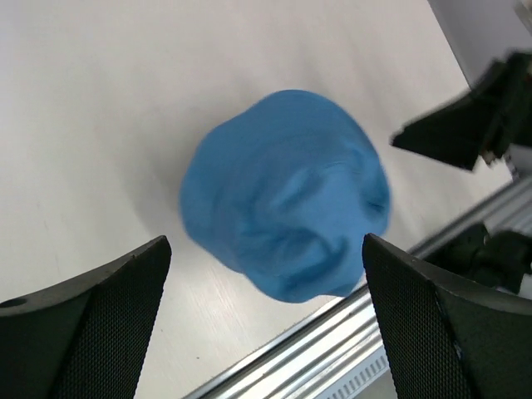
L/R of the blue hat w.r.t. gripper	Right.
the blue hat approach depth from the gripper tips	10 centimeters.
